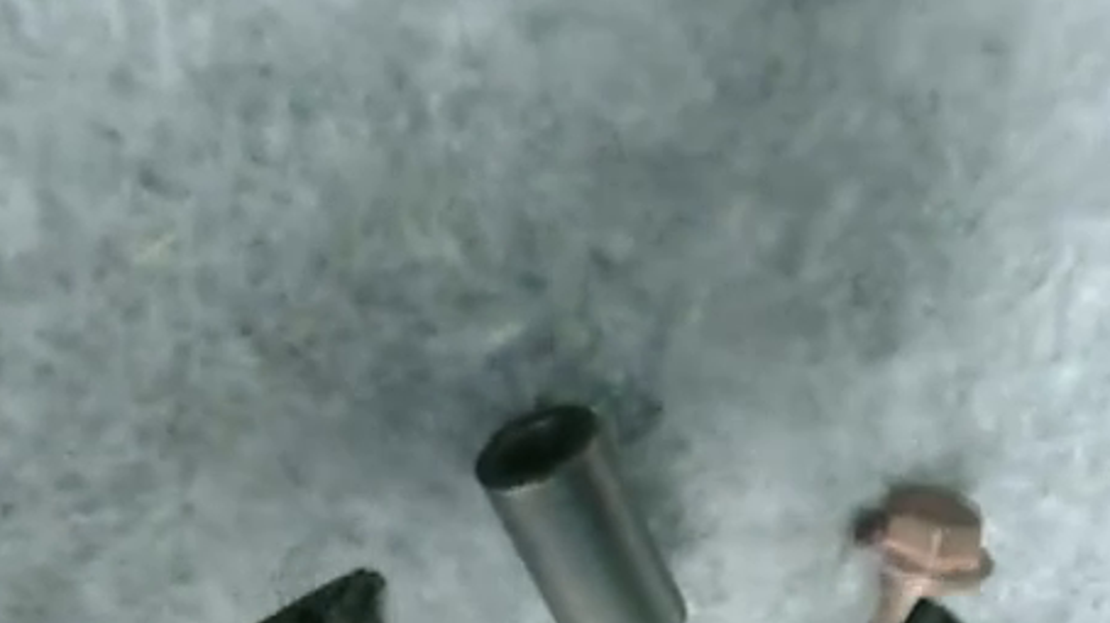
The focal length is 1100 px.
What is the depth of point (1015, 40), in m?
0.16
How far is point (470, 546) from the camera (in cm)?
15.4
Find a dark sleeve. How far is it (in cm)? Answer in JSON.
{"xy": [578, 533], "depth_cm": 14.5}
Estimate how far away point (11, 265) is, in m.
0.12
